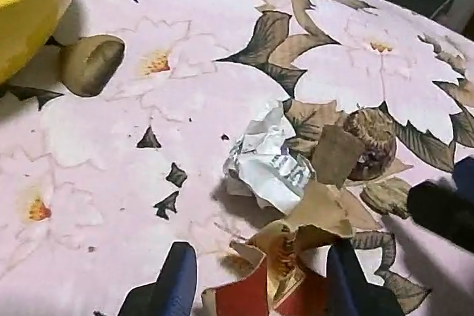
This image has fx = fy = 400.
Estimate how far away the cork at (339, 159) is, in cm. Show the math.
Actual span ≈ 1.8 cm
Endpoints: (315, 147), (354, 167)
Apparent span = sqrt((354 - 315)^2 + (167 - 147)^2) = 44 px
Distance = focal length * actual span / apparent span = 400 * 1.8 / 44 = 16.4 cm
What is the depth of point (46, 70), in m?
0.160
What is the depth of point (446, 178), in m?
0.185
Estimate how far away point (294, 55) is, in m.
0.196
